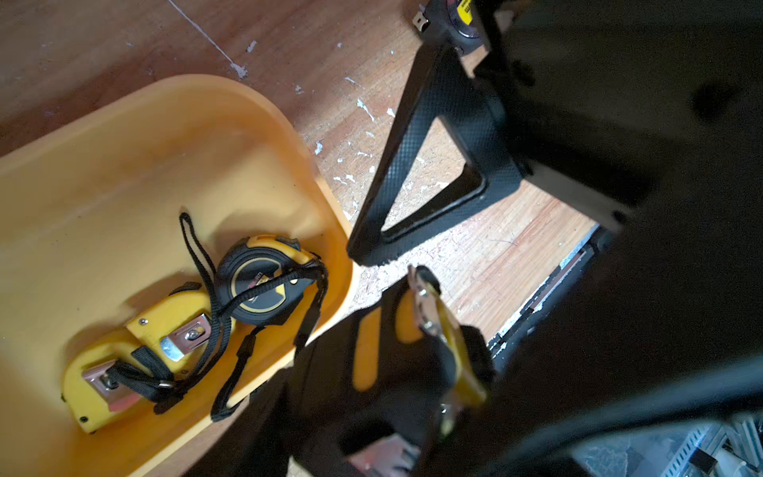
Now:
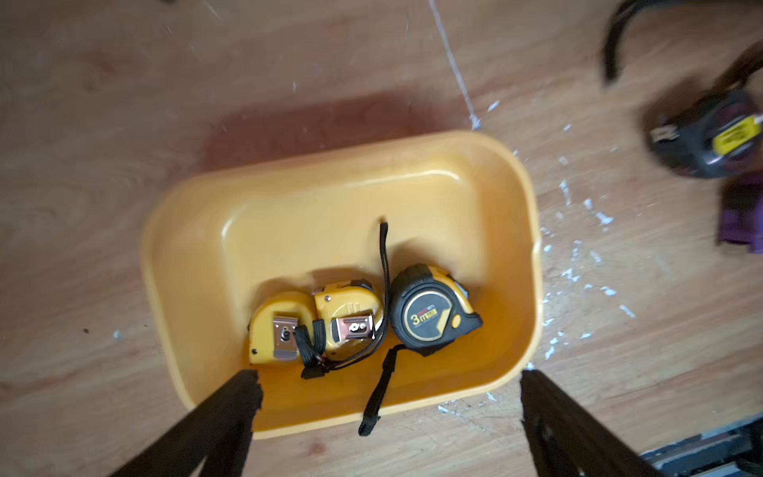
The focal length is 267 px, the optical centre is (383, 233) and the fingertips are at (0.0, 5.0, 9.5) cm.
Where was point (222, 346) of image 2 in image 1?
[49, 432]
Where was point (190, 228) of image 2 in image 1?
out of view
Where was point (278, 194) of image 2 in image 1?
[28, 235]
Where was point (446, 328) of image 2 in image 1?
[286, 287]
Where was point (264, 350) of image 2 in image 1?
[96, 411]
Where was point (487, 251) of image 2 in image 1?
[308, 196]
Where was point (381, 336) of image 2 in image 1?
[227, 328]
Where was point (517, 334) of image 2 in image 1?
[349, 260]
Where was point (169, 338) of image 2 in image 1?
out of view
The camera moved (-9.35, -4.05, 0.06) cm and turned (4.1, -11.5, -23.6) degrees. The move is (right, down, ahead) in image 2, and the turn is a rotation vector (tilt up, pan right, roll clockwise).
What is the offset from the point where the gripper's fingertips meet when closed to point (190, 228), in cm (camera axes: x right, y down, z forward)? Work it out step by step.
Same point in image 1: out of view, so can't triangulate
Depth by eye: about 19.2 cm
Right of the camera = (x - centre x) * depth / focal length = (190 - 383) * 19.2 / 267 = -13.9 cm
Down from the camera = (y - centre y) * depth / focal length = (228 - 233) * 19.2 / 267 = -0.4 cm
Offset = (right, down, depth) - fingertips = (-13.9, -0.4, 19.2) - (0.0, 5.0, 9.5) = (-13.9, -5.4, 9.7) cm
Would closing now pinch that exact spot? no
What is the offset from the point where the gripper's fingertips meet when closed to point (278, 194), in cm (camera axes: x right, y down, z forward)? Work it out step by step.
Same point in image 1: (28, 235)
Lens distortion: small
Corrected for the turn = (28, 235) rotated by (-4.1, 11.5, 23.6) degrees = (167, 147)
Parallax in x = 167 - 278 = -111 px
Pixels from centre = 167 - 383 = -216 px
Depth = (focal length * move right - pixels from centre * move ahead) / parallax = (267 * (-9.35) - (-216) * 0.06) / (-111) = (-2496.45 - (-12.96)) / (-111) = -2483.49 / (-111) = 22.4 cm
Right of the camera: about -8.8 cm
Down from the camera: about -3.1 cm
Offset = (right, down, depth) - fingertips = (-8.8, -3.1, 22.4) - (0.0, 5.0, 9.5) = (-8.8, -8.1, 12.9) cm
Would closing now pinch that exact spot? no
